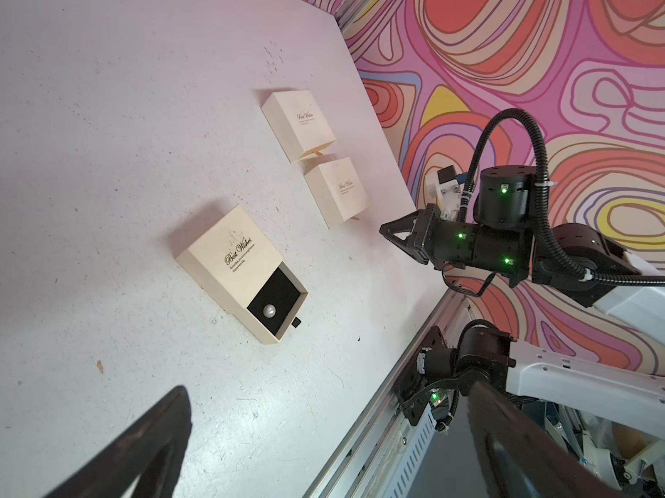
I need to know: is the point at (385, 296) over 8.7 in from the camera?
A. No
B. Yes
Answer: B
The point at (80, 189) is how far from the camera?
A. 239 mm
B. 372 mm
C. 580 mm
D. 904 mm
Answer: A
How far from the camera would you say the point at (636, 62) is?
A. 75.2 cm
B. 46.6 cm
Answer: B
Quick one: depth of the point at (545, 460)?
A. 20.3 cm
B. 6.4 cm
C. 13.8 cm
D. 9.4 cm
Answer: B
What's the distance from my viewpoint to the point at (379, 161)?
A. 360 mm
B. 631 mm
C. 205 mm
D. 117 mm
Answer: B
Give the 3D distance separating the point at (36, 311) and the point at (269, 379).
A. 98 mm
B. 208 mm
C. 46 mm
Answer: B
